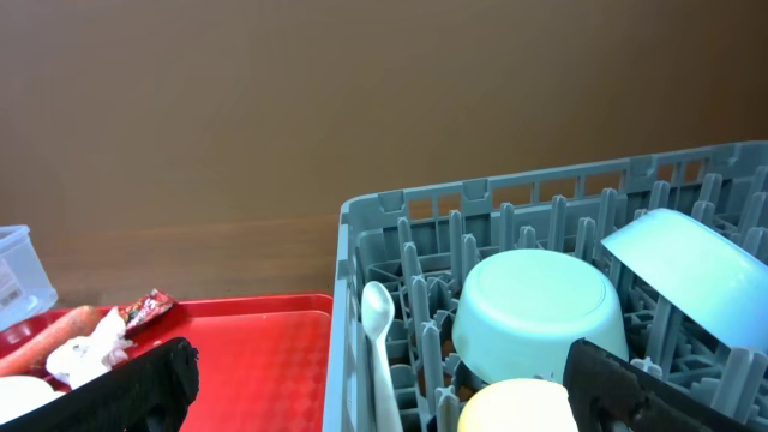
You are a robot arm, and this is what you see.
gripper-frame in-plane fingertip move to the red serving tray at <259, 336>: 12.4 cm left and 20.5 cm down
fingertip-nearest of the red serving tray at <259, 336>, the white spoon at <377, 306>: white spoon
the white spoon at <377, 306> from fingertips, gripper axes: 0.4 cm left, 13.3 cm down and 19.2 cm forward
